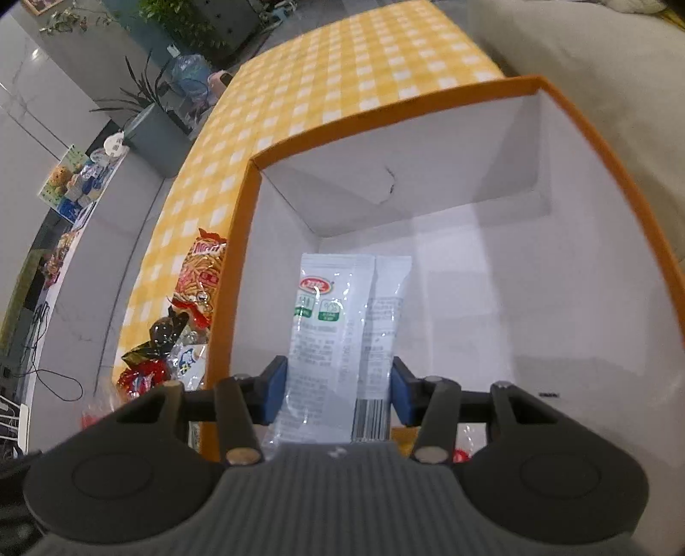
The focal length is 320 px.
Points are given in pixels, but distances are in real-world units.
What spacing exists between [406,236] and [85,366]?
1463 mm

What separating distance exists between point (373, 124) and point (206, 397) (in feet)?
0.615

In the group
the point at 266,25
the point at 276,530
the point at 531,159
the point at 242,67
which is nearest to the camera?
the point at 276,530

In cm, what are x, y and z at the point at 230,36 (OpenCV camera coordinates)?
(-103.8, -239.6, 223.3)

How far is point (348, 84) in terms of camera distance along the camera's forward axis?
1.452 feet

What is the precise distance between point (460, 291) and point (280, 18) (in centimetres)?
425.0

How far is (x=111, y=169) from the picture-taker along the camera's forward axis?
1322 millimetres

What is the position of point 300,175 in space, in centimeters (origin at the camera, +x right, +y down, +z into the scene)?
(-2.9, -8.5, 23.2)

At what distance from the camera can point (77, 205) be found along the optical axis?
1.249 m

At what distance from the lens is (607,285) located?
139mm

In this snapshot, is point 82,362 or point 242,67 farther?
point 82,362

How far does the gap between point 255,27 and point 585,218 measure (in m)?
3.996

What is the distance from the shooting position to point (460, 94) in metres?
0.168

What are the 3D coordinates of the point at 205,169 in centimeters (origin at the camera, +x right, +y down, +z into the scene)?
(-23.5, -20.7, 50.2)

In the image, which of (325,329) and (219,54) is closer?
(325,329)

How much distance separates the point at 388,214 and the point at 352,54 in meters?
0.458

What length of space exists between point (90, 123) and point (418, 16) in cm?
191.8

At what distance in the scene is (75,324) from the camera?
1.039 m

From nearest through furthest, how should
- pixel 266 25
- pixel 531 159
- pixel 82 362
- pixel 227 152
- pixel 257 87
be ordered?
pixel 531 159 < pixel 227 152 < pixel 257 87 < pixel 82 362 < pixel 266 25

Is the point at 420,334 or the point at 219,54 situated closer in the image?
the point at 420,334

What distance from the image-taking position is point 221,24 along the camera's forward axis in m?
2.085

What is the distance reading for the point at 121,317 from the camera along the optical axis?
3.891ft

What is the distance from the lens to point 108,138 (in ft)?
4.351
